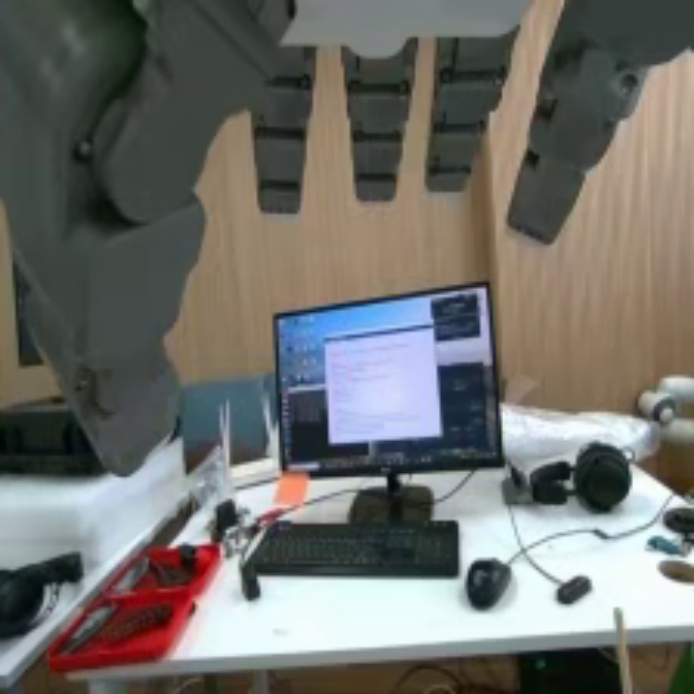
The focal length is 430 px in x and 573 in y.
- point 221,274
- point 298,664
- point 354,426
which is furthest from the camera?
point 221,274

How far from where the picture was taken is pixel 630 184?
7.534 feet

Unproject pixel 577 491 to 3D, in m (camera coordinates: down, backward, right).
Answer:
(0.240, -0.924, 0.496)

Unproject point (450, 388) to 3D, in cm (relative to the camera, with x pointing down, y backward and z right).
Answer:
(7.6, -98.7, 23.0)

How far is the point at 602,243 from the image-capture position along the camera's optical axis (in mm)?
2323

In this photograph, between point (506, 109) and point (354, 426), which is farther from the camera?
point (506, 109)

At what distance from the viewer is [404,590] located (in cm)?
76.7

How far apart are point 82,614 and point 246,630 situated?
12.82 inches

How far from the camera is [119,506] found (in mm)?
1058

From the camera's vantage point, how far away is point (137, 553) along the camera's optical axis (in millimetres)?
1048

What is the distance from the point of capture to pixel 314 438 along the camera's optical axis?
1.064 m

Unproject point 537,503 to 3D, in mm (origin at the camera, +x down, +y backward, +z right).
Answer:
(274, -971, 428)

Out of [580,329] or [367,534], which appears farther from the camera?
[580,329]

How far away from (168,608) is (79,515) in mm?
348

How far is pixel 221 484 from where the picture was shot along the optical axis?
114.5 centimetres

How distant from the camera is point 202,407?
2665 mm

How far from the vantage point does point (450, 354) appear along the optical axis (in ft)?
3.250

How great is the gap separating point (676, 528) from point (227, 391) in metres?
2.301

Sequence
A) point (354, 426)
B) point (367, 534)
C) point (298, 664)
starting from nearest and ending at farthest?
point (298, 664), point (367, 534), point (354, 426)

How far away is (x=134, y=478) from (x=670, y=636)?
1159 mm

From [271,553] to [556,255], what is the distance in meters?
2.081

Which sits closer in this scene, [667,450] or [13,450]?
[13,450]

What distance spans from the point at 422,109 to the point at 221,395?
1.821 meters
